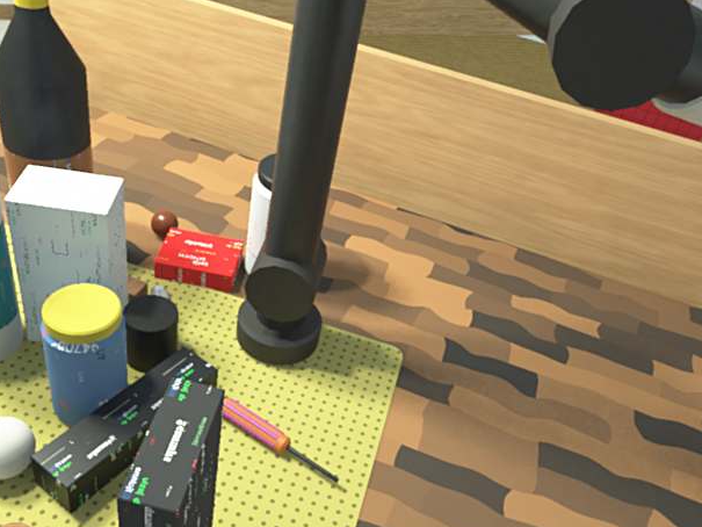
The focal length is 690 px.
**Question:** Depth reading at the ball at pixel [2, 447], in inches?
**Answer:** Roughly 21.3 inches.

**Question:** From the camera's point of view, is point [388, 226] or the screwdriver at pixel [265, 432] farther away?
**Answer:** Point [388, 226].

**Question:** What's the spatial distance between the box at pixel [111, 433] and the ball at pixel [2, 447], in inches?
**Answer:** Roughly 3.4 inches.

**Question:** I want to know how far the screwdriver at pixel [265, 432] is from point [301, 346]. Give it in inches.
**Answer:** Roughly 4.4 inches.

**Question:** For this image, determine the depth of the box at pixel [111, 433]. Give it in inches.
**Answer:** Roughly 22.8 inches.

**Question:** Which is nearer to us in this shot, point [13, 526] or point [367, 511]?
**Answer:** Point [13, 526].

